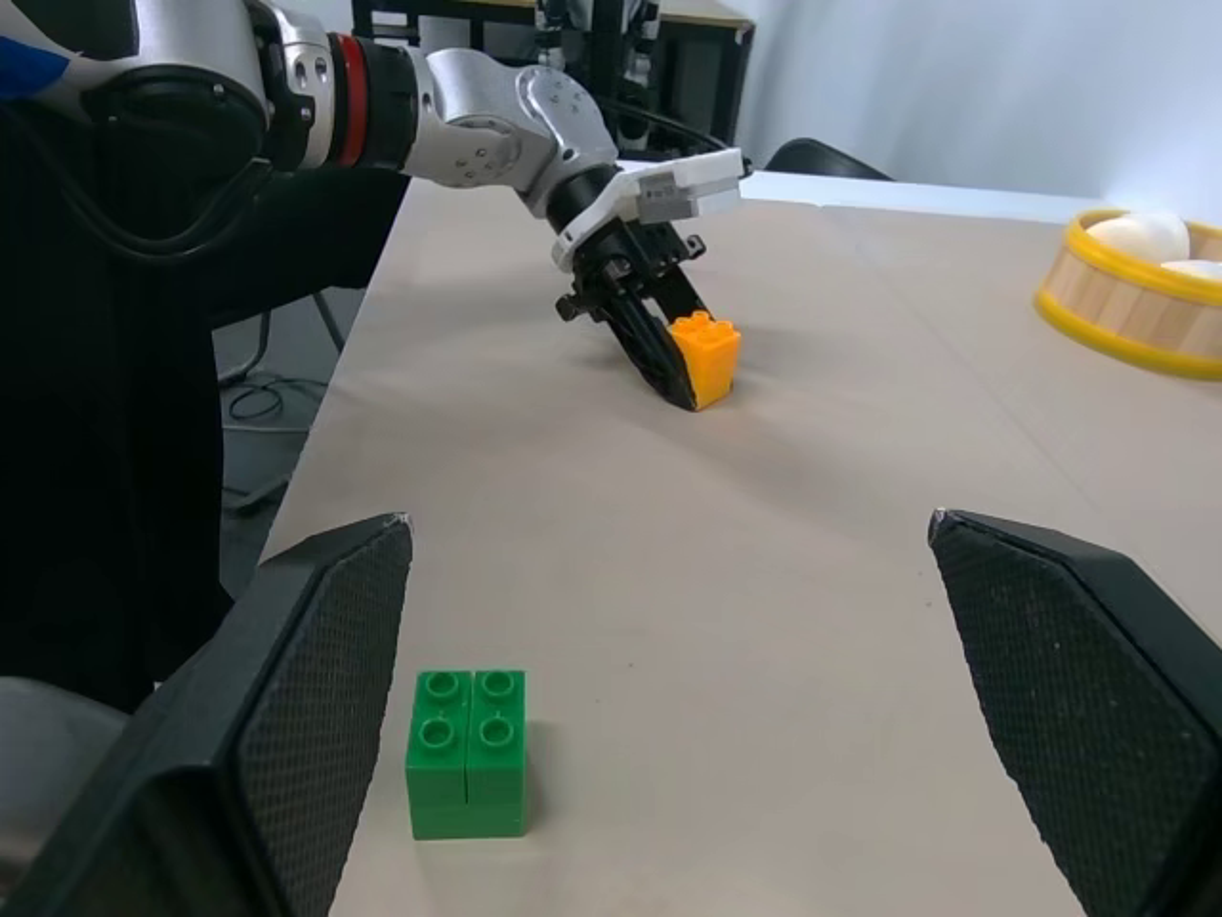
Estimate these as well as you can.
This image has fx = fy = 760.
true length of the green cube at <468, 749>: 5 centimetres.
true width of the green cube at <468, 749>: 3 centimetres.
proximity winner the green cube at <468, 749> vs the held cube at <707, 360>: The green cube.
